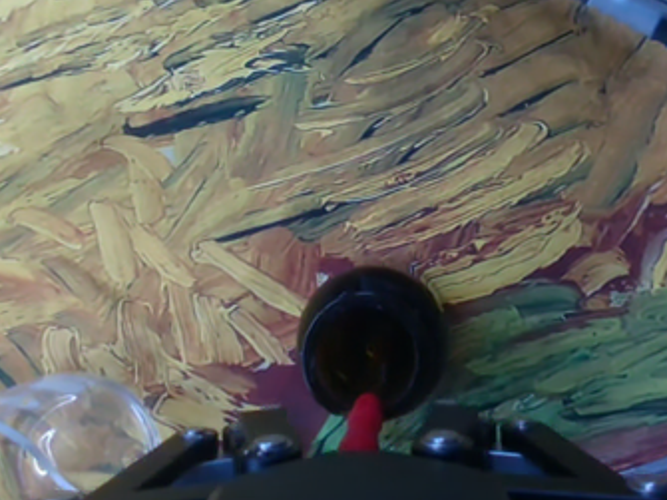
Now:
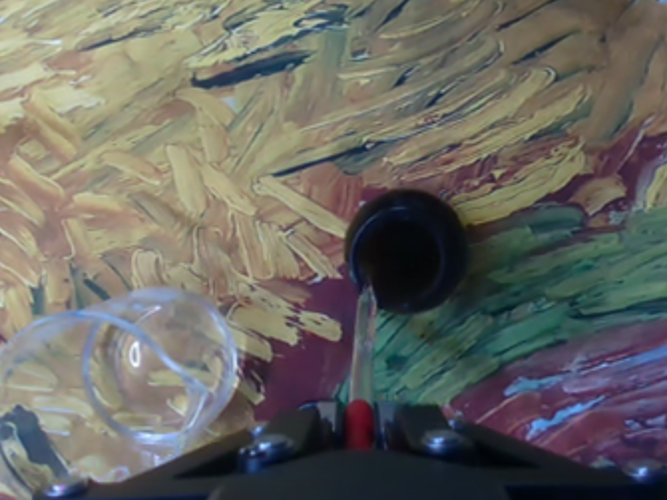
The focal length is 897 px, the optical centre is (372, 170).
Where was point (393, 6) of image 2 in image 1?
[361, 47]
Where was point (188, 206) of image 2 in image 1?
[113, 275]
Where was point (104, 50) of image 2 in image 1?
[22, 90]
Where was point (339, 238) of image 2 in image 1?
[292, 316]
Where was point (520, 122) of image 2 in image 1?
[507, 184]
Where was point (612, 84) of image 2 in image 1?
[613, 143]
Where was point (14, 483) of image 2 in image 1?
out of view
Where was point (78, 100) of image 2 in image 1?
out of view
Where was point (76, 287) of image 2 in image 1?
out of view
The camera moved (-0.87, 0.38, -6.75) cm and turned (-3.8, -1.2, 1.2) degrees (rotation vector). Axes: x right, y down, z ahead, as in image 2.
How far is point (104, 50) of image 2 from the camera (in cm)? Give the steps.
In image 1: (22, 90)
Lens distortion: small
Without the rotation = (22, 90) rotated by (3.8, 1.2, -1.2) degrees = (39, 38)
Shift in x = 39 - 104 = -65 px
Pixels from centre = 39 - 372 = -333 px
Depth = (focal length · move right - pixels from centre · move ahead) / shift = (897 · (-0.87) - (-333) · (-6.75)) / (-65) = (-780.39 - 2247.75) / (-65) = -3028.14 / (-65) = 46.6 cm
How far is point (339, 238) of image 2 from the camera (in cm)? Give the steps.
In image 1: (292, 316)
Lens distortion: small
Without the rotation = (292, 316) rotated by (3.8, 1.2, -1.2) degrees = (314, 257)
Shift in x = 314 - 339 = -25 px
Pixels from centre = 314 - 372 = -58 px
Depth = (focal length · move right - pixels from centre · move ahead) / shift = (897 · (-0.87) - (-58) · (-6.75)) / (-25) = (-780.39 - 391.5) / (-25) = -1171.89 / (-25) = 46.9 cm
